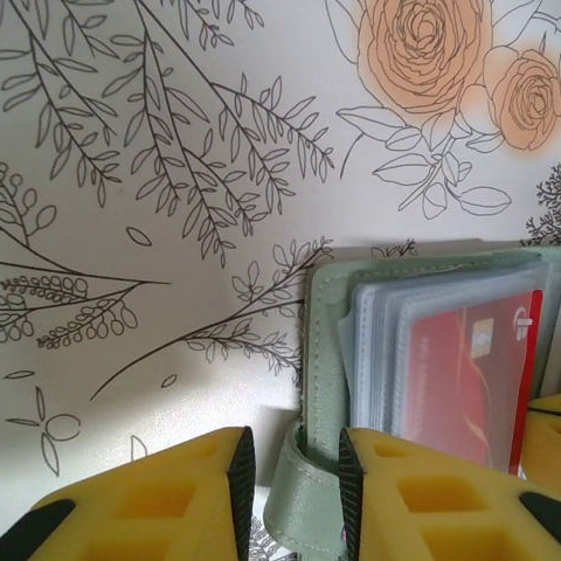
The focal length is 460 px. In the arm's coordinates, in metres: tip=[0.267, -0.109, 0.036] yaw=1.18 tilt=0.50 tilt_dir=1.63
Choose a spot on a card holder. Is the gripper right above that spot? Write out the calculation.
Card holder: at (303, 507)
Going straight down, the gripper lands at: (254, 397)
Offset right in the image ~ 0.007 m
Offset up in the image ~ -0.027 m
Image right, in the arm's axes = (cos(yaw), sin(yaw)) = (cos(1.18), sin(1.18)) = (0.381, 0.925)
Image up, in the arm's axes = (-sin(yaw), cos(yaw)) = (-0.925, 0.381)
Move = offset right * image right + offset up * image up = 0.007 * (0.381, 0.925) + (-0.027) * (-0.925, 0.381) = (0.028, -0.004) m
New position = tip + move = (0.267, -0.109) + (0.028, -0.004) = (0.295, -0.113) m
Length of the move = sqrt(0.028**2 + (-0.004)**2) = 0.028 m
Lined up (within 0.02 m)? 0.028 >= 0.02, so no
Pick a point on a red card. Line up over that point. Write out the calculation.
Red card: at (469, 373)
Going straight down, the gripper lands at: (254, 397)
Offset right in the image ~ 0.057 m
Offset up in the image ~ 0.000 m
Image right, in the arm's axes = (cos(yaw), sin(yaw)) = (cos(1.18), sin(1.18)) = (0.381, 0.925)
Image up, in the arm's axes = (-sin(yaw), cos(yaw)) = (-0.925, 0.381)
Move = offset right * image right + offset up * image up = 0.057 * (0.381, 0.925) + 0.000 * (-0.925, 0.381) = (0.022, 0.053) m
New position = tip + move = (0.267, -0.109) + (0.022, 0.053) = (0.289, -0.056) m
Length of the move = sqrt(0.022**2 + 0.053**2) = 0.057 m
Lined up before moving (within 0.02 m)? 0.057 >= 0.02, so no
